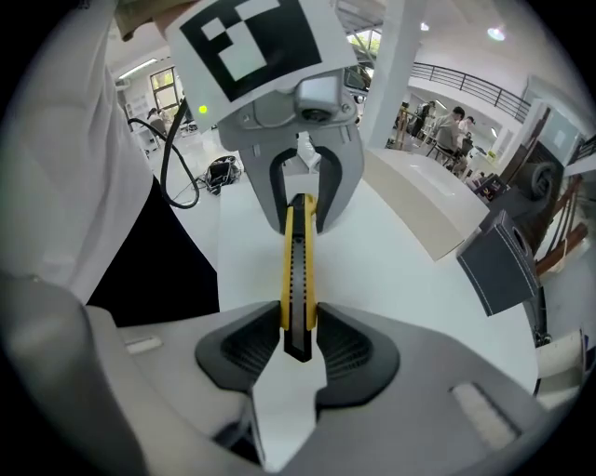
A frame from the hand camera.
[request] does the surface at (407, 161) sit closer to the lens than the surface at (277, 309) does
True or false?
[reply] false
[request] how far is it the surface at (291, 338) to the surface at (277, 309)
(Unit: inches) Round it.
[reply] 1 inch
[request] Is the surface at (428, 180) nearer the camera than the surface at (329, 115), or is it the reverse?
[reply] the surface at (329, 115)
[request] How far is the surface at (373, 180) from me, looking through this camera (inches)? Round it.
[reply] 9 inches
